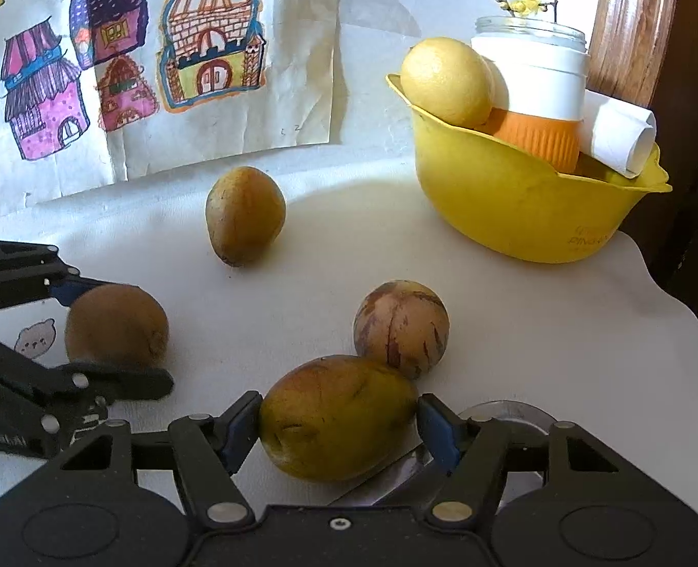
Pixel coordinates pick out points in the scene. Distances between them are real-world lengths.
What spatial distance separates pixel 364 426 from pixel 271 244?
6.53 inches

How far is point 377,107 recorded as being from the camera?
1.040 feet

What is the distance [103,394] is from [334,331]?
125 millimetres

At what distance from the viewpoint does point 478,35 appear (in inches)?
7.89

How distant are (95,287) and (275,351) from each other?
104mm

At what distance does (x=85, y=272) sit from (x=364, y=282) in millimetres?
205

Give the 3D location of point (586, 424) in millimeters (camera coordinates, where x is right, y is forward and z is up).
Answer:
(130, 170, -74)

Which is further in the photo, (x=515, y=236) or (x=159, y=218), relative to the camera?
(x=159, y=218)

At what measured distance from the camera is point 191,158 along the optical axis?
28.1 centimetres

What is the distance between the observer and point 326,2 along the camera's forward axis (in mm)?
236

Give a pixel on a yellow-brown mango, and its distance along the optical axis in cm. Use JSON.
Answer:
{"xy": [339, 415], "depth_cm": 12.5}

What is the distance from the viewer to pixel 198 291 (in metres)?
0.23

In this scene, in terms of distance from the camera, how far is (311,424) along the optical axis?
0.402 feet

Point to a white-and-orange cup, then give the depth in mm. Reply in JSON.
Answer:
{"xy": [537, 105], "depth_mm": 196}

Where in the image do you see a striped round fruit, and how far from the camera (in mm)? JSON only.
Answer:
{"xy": [402, 328], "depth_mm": 167}

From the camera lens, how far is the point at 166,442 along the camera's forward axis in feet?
0.26

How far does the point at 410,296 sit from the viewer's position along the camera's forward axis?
0.17 metres

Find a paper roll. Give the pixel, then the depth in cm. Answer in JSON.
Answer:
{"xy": [619, 136], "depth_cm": 20.3}

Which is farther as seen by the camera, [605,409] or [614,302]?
[614,302]

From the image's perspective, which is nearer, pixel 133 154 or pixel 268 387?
pixel 268 387

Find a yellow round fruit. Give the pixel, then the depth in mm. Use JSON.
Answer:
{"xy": [447, 82], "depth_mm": 186}

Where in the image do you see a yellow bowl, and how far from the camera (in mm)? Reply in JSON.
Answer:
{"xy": [516, 213], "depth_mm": 209}

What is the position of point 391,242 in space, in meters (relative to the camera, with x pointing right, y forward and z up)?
(0.030, 0.266, 0.029)
